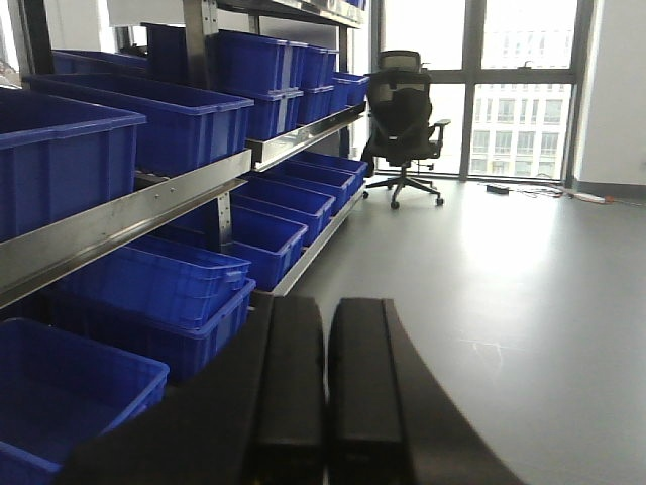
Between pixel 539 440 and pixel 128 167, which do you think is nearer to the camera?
pixel 128 167

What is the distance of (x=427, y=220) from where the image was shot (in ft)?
10.903

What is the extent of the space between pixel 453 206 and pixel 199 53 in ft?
8.322

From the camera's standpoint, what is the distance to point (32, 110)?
1.053 meters

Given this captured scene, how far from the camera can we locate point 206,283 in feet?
4.186

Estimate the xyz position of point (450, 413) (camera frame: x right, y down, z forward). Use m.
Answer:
(0.023, 0.031, 0.081)

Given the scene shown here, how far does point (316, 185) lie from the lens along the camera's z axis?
2707mm

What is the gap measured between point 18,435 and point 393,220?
2.570m

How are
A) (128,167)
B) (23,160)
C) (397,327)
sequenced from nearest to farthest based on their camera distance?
(397,327), (23,160), (128,167)

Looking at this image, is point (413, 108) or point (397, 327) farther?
point (413, 108)

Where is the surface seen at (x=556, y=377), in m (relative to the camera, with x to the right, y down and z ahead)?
(0.836, 0.525, 1.688)

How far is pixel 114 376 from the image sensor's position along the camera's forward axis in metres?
1.188

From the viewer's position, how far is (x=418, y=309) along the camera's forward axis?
2.146 m

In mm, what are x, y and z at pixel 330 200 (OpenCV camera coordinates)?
(112, -98, 2431)

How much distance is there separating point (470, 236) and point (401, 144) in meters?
0.902

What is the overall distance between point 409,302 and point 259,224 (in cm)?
74.2

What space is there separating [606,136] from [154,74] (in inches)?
139.28

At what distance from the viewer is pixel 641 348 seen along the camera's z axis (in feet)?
6.079

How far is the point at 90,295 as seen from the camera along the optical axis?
1348mm

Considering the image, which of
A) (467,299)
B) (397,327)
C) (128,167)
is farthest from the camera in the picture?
(467,299)

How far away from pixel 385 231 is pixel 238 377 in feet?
10.080

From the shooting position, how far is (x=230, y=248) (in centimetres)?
176.1
